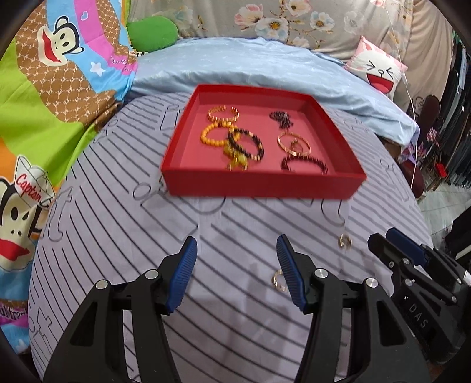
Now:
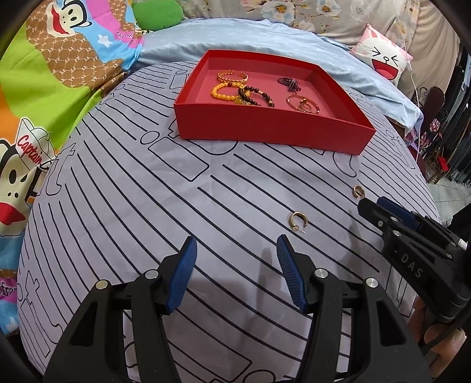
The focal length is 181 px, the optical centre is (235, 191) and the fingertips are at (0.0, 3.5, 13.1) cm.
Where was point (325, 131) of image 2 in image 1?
[313, 184]
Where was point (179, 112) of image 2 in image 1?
[166, 175]
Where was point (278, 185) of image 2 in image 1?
[263, 244]
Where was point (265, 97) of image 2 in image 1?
[255, 140]
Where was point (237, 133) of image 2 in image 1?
[224, 191]
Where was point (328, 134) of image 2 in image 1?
[316, 185]
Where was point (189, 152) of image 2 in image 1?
[178, 210]
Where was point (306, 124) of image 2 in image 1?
[294, 181]
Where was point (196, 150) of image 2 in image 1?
[186, 208]
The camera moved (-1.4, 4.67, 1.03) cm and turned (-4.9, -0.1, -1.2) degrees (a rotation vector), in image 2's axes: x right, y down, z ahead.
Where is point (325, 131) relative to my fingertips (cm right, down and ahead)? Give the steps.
Match in image 1: (313, 184)
Lens distortion: too large to triangulate
Depth ~ 18.1 cm
Right of the camera ~ 10.2 cm
Down from the camera ~ -6.8 cm
From the fingertips = (right, down, depth) - fingertips = (10.2, -6.8, 18.1) - (0.0, 3.5, 13.1) = (10.2, -10.3, 5.0) cm
Would the fingertips close on that exact spot? no
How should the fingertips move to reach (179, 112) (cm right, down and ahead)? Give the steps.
Match in image 1: (166, 175)
Lens distortion: too large to triangulate
Depth ~ 16.5 cm
Right of the camera ~ -5.7 cm
Down from the camera ~ -8.0 cm
From the fingertips = (right, down, depth) - fingertips = (-5.7, -8.0, 16.5) - (0.0, 3.5, 13.1) = (-5.7, -11.5, 3.4) cm
Would the fingertips close on that exact spot? no
